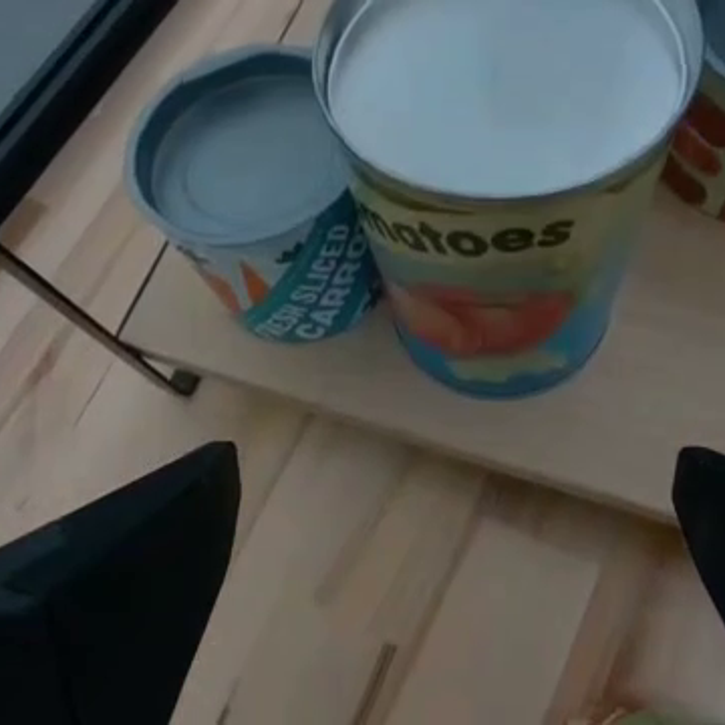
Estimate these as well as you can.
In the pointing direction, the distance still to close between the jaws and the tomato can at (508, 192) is 1.1 centimeters.
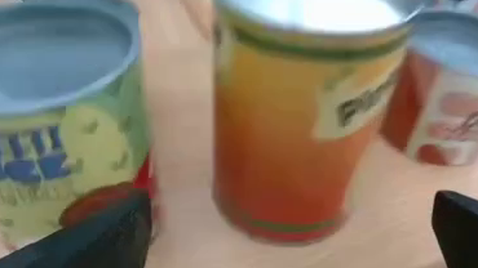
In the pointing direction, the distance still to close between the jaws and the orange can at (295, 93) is 2.3 centimeters.
